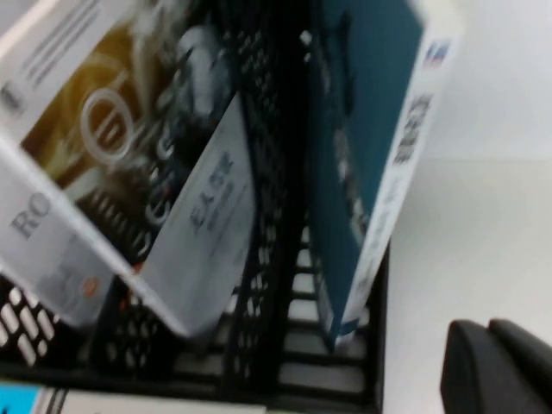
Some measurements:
### Check whether pixel <438, 183> lies at a greater depth than pixel <270, 60>. Write 1 for yes and 0 for no.
1

### If I'm looking through this camera, how far away is pixel <288, 298>?
About 40.7 centimetres.

### Need to know the nearer one: pixel <546, 198> or pixel <344, 100>.
Pixel <344, 100>.

### For this image, determine the depth of pixel <199, 359>.
About 39.5 centimetres.

### Give an estimate of the distance between pixel <259, 266> and pixel <438, 183>.
About 19.8 centimetres.

### Camera-to-pixel <259, 266> range?
About 36.3 centimetres.

